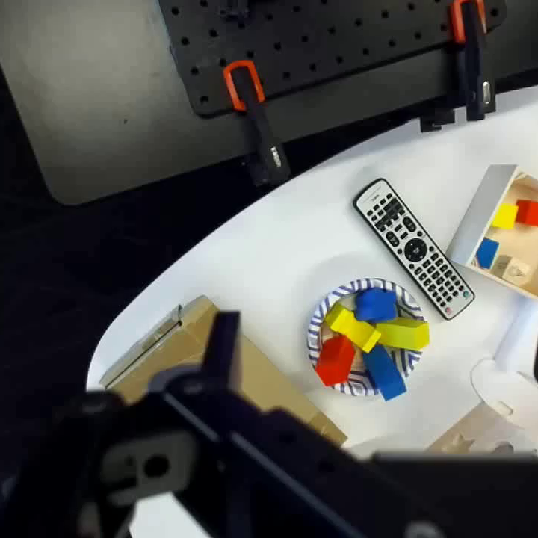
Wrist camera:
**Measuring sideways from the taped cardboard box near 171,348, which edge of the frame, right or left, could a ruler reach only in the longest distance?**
Right.

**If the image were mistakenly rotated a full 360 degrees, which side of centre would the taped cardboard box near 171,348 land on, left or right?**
Left.

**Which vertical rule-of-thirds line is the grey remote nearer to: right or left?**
Right.

